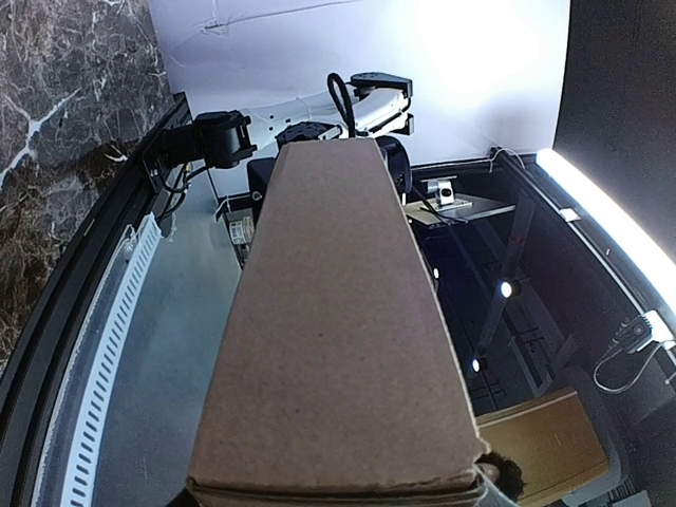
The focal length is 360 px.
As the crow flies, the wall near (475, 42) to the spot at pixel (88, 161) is 0.784 m.
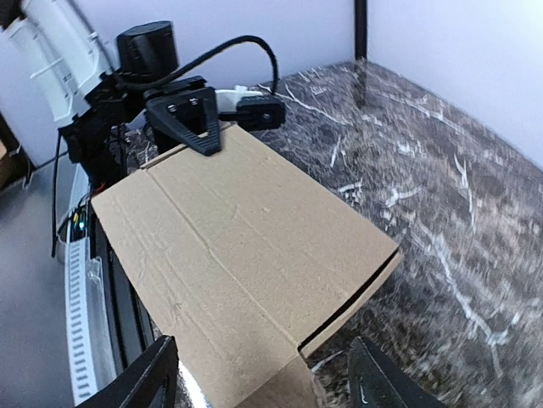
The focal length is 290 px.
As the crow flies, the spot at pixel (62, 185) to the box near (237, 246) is 0.554 m.
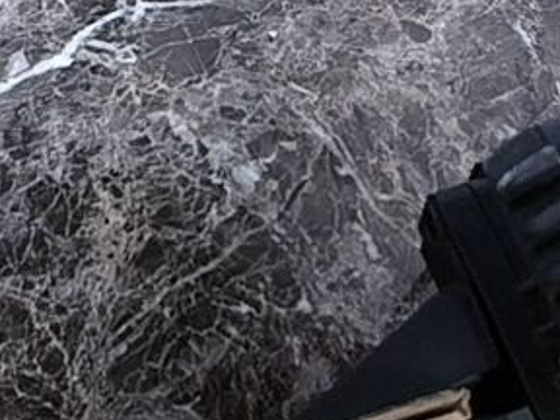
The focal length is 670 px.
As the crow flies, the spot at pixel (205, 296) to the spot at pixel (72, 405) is 0.055 m.
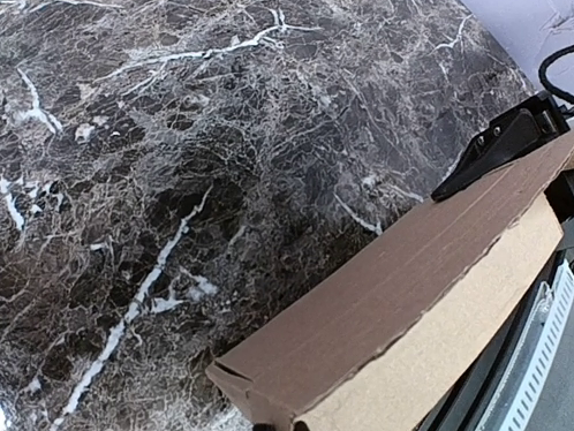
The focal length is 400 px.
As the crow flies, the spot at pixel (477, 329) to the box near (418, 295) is 0.039 m.
